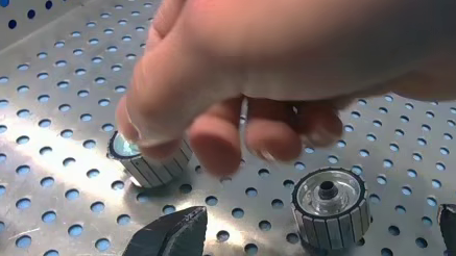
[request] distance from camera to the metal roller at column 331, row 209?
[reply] 0.194 m
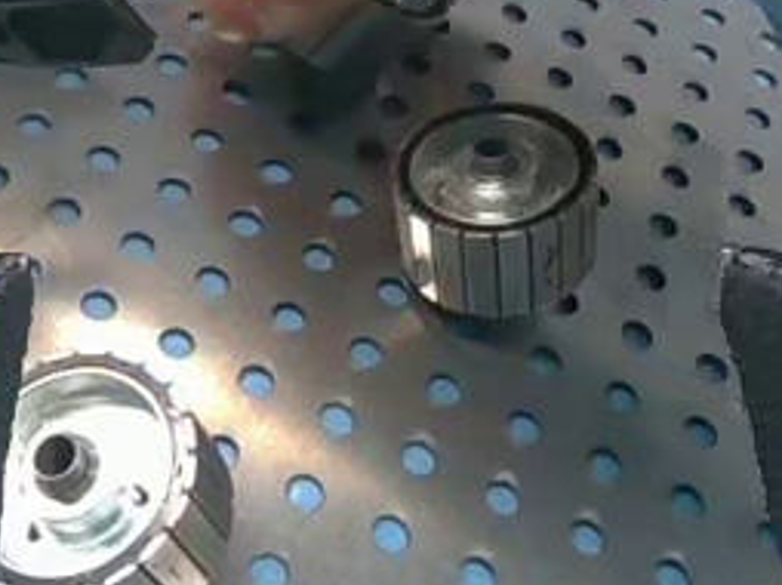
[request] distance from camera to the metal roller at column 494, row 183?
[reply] 0.225 m
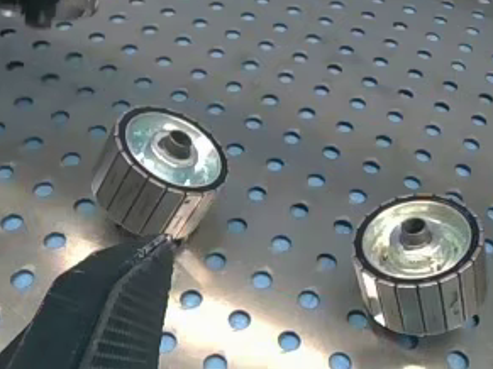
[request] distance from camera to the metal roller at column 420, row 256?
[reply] 0.194 m
